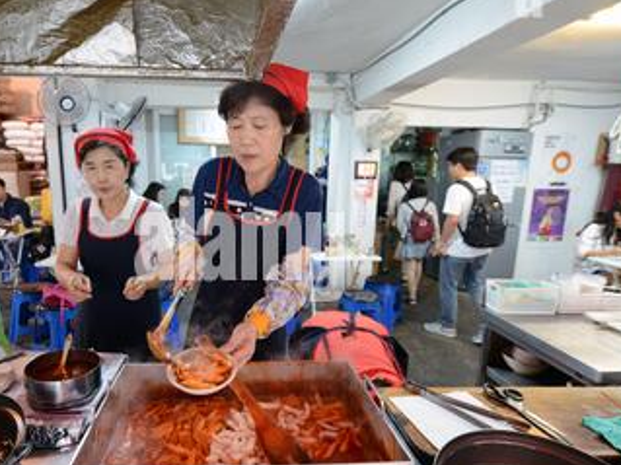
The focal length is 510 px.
Which object, the stainless steel pot located at (63, 386) or the black backpack, has more distance to the camera?
the black backpack
How broad is the stainless steel pot located at (63, 386) (m)?
~0.18 metres
Would you mind estimating how wide the black backpack is (m)?
~0.31 metres
what is distance of the white crate located at (594, 300) to the camera
[m]
~2.24 metres
